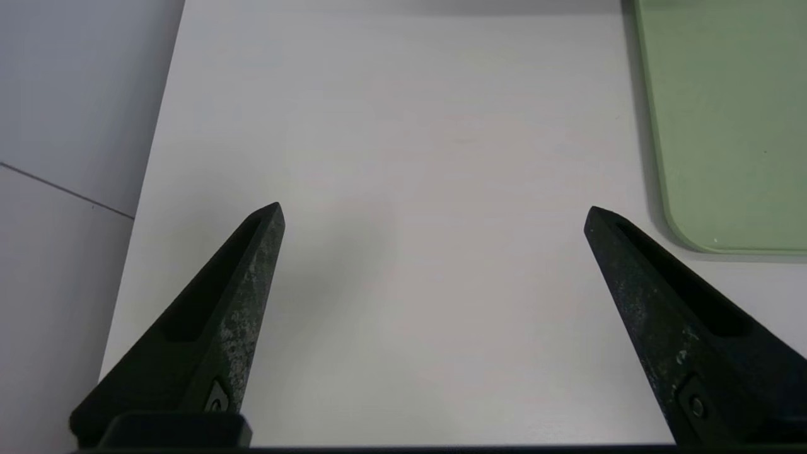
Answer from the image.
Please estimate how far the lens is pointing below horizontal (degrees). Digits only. 73
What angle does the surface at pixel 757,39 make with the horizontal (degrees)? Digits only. 1
